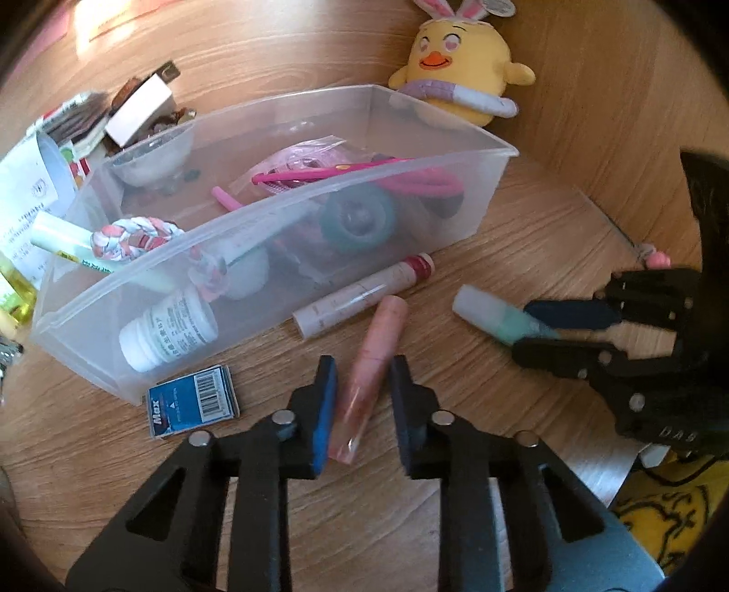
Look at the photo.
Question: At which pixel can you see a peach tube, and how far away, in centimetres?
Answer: (372, 369), 11.9 centimeters

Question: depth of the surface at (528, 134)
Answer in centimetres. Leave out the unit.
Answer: 30.6

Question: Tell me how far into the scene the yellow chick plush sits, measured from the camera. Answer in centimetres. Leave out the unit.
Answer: 23.1

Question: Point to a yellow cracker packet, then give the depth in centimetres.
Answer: not in the image

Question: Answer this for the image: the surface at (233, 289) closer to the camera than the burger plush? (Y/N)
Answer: not in frame

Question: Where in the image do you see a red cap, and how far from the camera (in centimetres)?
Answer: (420, 266), 15.3 centimeters

